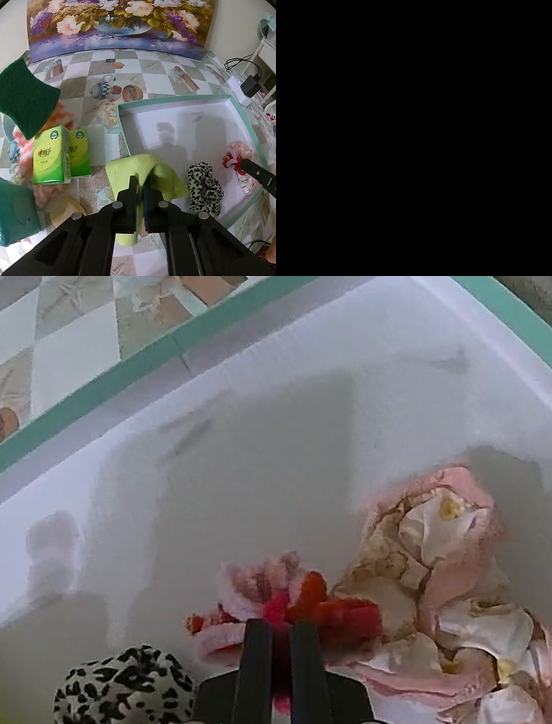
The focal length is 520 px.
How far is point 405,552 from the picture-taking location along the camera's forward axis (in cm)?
15.4

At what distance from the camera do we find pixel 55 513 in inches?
8.83

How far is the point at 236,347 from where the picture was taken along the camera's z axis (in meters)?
0.232

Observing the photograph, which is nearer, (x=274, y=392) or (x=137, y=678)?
(x=137, y=678)

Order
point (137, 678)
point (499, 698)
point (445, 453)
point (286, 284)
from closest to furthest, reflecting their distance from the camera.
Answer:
1. point (499, 698)
2. point (137, 678)
3. point (445, 453)
4. point (286, 284)

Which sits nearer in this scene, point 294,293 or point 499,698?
point 499,698

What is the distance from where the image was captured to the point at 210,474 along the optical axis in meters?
0.209

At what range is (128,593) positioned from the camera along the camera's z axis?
0.643ft

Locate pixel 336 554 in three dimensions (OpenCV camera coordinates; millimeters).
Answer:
(21, 19, 180)

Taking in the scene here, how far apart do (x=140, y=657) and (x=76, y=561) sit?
6.5 centimetres

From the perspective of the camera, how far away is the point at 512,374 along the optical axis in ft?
0.629

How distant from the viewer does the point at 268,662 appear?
10.3 cm

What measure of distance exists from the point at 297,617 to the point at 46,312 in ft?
0.930

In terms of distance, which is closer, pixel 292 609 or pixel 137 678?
pixel 292 609

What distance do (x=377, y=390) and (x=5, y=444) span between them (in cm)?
16.9

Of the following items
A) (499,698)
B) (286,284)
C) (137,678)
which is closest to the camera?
(499,698)

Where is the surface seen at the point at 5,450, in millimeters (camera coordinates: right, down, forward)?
(-127, -23, 218)

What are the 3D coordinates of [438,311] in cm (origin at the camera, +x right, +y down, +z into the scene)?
(7.4, -8.6, 21.5)

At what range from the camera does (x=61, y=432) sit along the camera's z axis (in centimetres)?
22.6

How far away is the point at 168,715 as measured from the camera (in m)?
0.155

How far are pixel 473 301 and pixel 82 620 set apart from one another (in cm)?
21.2

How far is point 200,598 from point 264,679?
0.310 feet

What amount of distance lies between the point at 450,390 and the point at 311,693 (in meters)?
0.147
